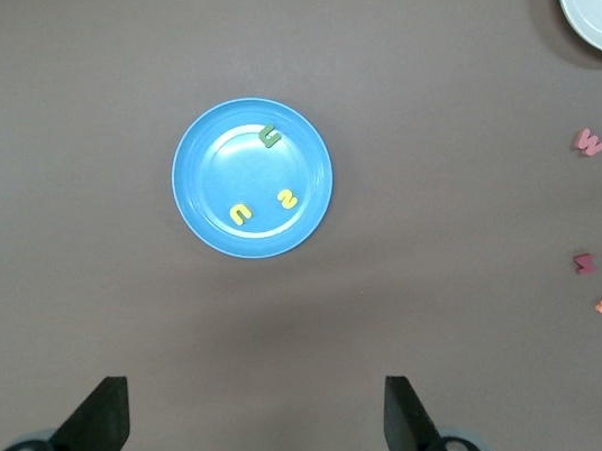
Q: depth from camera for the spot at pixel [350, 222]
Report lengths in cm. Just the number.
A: 56.8
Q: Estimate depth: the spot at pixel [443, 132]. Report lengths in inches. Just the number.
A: 21.9
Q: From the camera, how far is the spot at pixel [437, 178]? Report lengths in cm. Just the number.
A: 56.4
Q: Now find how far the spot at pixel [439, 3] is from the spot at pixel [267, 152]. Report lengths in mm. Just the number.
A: 277
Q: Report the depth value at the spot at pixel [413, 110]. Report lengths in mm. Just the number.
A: 550
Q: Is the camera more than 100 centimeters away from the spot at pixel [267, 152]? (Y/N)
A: N
